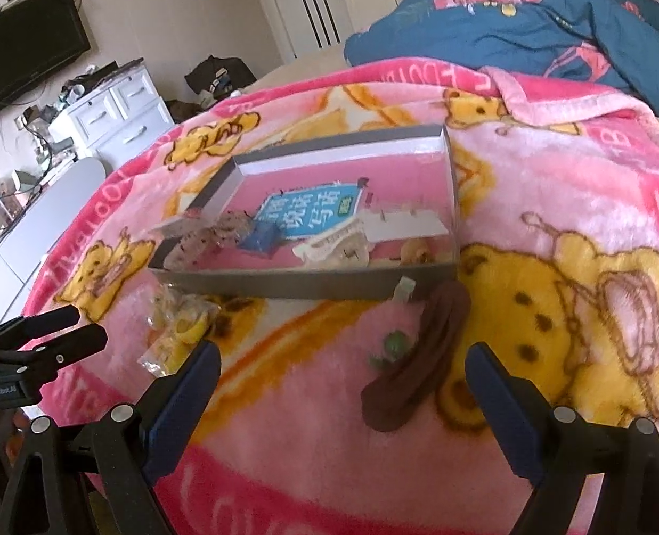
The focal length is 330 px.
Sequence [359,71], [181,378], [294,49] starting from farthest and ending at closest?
[294,49], [359,71], [181,378]

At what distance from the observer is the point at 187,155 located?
62.0cm

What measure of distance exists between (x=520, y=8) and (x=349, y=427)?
646mm

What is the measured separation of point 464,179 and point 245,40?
9.993ft

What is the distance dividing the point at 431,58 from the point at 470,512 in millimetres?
618

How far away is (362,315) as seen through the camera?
241 millimetres

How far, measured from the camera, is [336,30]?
2652mm

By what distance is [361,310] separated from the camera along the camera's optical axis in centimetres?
24.5

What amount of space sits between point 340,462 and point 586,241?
0.25 meters

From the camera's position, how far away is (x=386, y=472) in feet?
0.51

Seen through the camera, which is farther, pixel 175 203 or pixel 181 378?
pixel 175 203

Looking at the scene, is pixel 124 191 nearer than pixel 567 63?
No

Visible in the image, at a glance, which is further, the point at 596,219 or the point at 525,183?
the point at 525,183

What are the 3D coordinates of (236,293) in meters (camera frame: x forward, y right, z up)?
(0.290, -0.085, -0.024)

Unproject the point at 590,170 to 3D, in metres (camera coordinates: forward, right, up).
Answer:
(0.246, 0.268, 0.099)

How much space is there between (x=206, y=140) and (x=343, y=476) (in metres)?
0.67

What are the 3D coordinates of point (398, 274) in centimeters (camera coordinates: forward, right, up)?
(22.1, 4.7, -0.5)

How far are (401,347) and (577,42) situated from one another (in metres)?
0.62

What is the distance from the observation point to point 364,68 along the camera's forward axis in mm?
563

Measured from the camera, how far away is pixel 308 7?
250.2 cm

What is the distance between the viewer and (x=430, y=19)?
1.525 ft

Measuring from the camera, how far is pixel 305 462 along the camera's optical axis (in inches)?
6.74

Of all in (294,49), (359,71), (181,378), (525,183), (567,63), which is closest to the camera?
(181,378)
